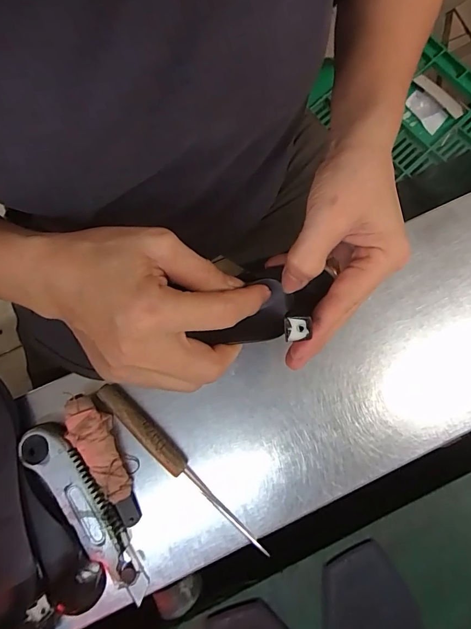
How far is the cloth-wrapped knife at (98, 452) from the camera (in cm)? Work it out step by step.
Edges: (66, 403), (141, 517)
Real span parallel to the image plane ≈ 11.7 cm
Apparent span = √((141 − 66)² + (517 − 403)²) = 136 px
Focal length ≈ 380 px
Distance from the camera = focal length × real span ÷ apparent span = 380 × 11.7 ÷ 136 = 32.7 cm
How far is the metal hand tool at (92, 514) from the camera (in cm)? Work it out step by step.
Edges: (28, 430), (140, 604)
Real span parallel to the image plane ≈ 17.1 cm
Apparent span = √((140 − 28)² + (604 − 430)²) = 207 px
Distance from the camera = focal length × real span ÷ apparent span = 380 × 17.1 ÷ 207 = 31.4 cm
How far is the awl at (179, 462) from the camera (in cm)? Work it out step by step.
Edges: (98, 389), (269, 554)
Real span parallel to the image plane ≈ 20.5 cm
Apparent span = √((269 − 98)² + (554 − 389)²) = 238 px
Distance from the camera = focal length × real span ÷ apparent span = 380 × 20.5 ÷ 238 = 32.7 cm
